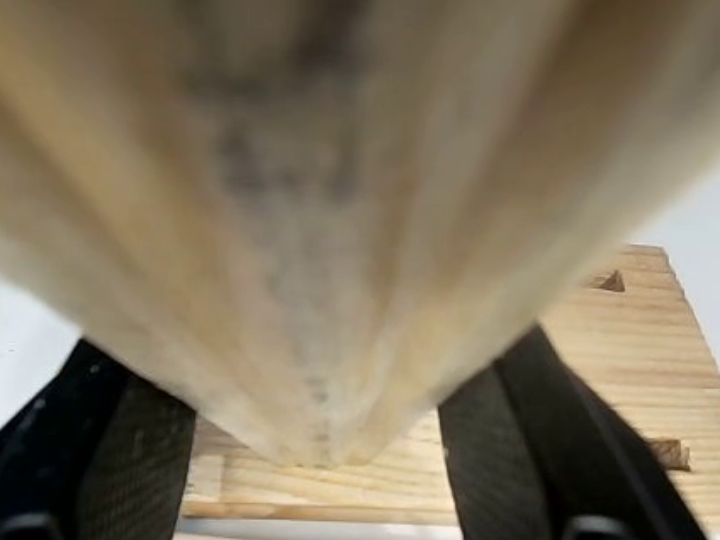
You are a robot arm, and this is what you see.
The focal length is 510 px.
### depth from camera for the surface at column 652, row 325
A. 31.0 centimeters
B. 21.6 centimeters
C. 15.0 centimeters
B.

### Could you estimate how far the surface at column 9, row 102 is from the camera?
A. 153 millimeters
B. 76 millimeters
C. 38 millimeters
C.

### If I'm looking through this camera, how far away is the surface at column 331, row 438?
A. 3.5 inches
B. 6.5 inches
A.

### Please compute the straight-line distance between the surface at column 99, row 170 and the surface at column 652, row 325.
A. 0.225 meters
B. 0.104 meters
A.

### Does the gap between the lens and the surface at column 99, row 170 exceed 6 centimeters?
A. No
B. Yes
A.

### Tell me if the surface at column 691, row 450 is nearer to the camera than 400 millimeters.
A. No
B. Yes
B.

